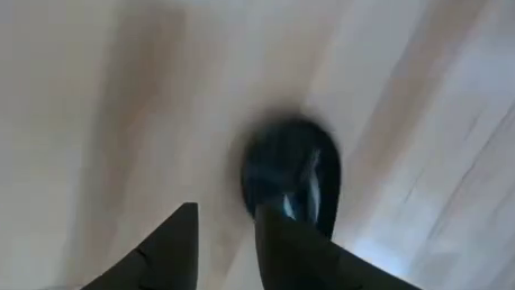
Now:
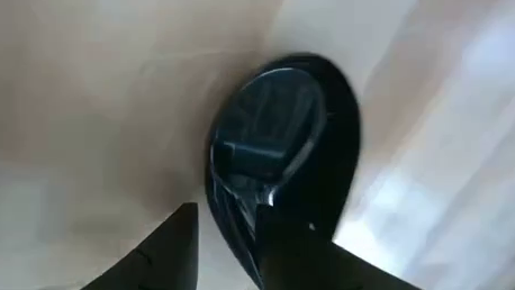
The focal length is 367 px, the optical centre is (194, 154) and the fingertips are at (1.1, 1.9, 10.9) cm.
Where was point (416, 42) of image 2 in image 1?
[407, 74]
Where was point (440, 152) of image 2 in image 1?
[434, 154]
